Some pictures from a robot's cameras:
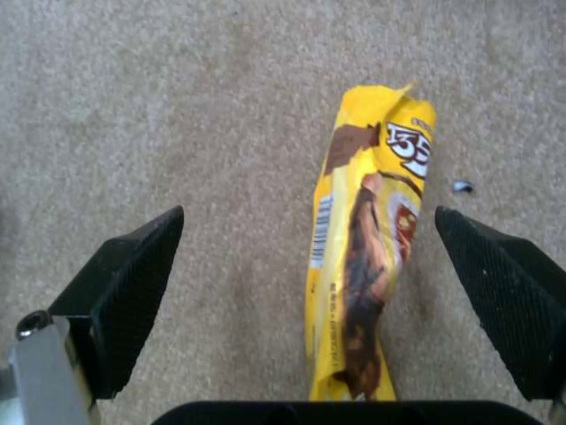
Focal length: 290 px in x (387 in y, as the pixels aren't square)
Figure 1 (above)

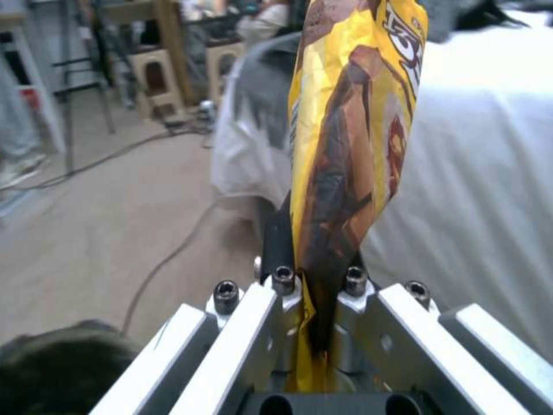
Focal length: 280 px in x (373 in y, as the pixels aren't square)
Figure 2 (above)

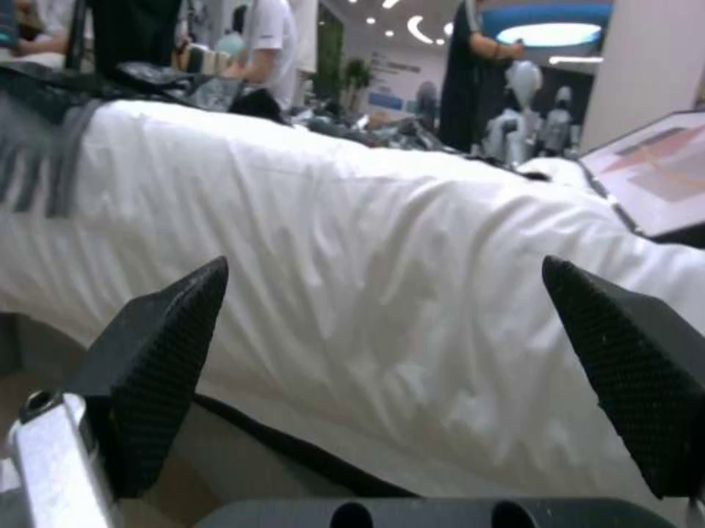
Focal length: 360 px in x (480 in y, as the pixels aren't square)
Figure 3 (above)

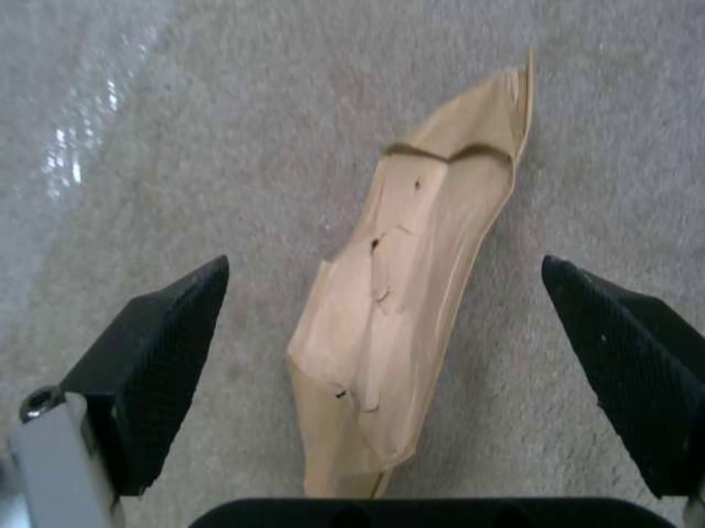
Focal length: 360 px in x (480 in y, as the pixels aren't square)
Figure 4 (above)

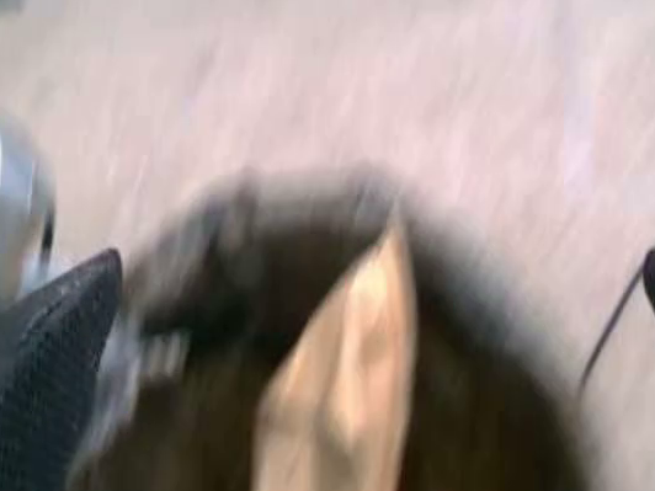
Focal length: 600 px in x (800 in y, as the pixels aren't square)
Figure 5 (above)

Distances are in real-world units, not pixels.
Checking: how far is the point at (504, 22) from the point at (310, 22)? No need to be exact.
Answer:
36 cm
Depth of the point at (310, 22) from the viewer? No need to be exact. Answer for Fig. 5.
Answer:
117 cm
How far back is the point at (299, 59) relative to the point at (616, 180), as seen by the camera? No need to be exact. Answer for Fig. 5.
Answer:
33 cm
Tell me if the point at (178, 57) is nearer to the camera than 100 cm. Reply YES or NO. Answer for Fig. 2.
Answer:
NO
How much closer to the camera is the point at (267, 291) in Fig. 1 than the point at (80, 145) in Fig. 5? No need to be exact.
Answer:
93 cm
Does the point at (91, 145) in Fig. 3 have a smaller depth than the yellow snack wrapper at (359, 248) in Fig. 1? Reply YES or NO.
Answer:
NO
